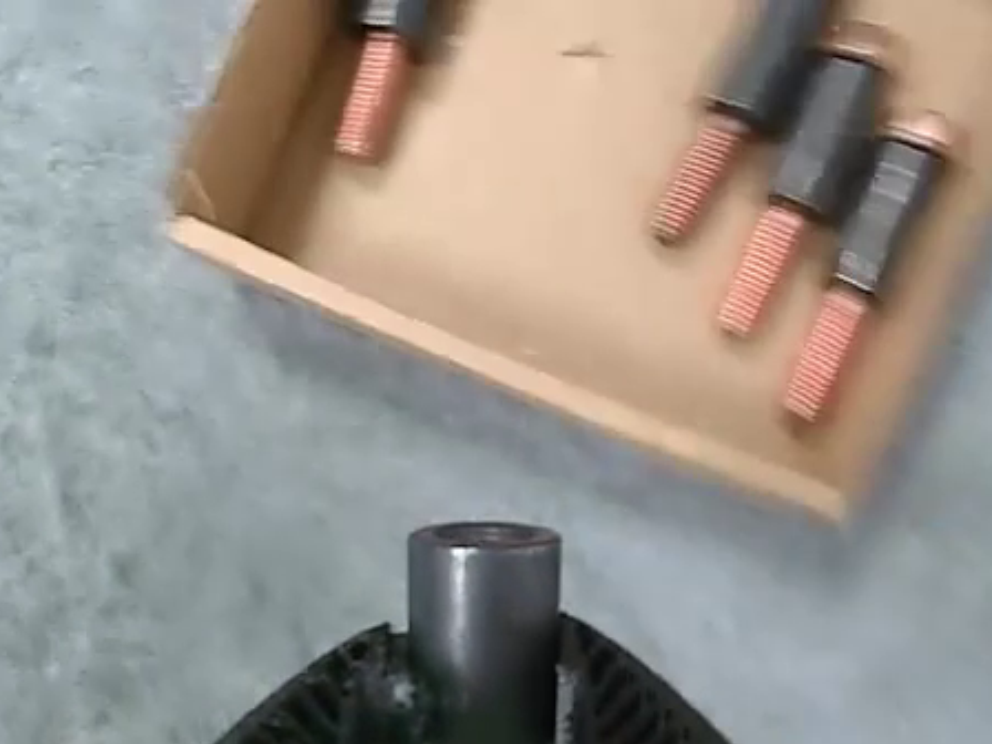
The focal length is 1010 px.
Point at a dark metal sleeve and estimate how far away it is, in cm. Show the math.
Pixel: (483, 667)
Edge pixels: (412, 679), (556, 679)
Size in pixels = 556 − 412 = 144 px
Actual size ≈ 1.8 cm
Distance = focal length × actual size ÷ size in pixels = 1010 × 1.8 ÷ 144 = 12.6 cm
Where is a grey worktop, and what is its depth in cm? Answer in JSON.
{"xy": [49, 510], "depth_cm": 24.5}
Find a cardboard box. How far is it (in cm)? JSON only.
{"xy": [514, 366], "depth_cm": 21.2}
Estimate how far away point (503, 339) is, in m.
0.246
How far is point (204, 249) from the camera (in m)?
0.209
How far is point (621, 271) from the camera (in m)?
0.247
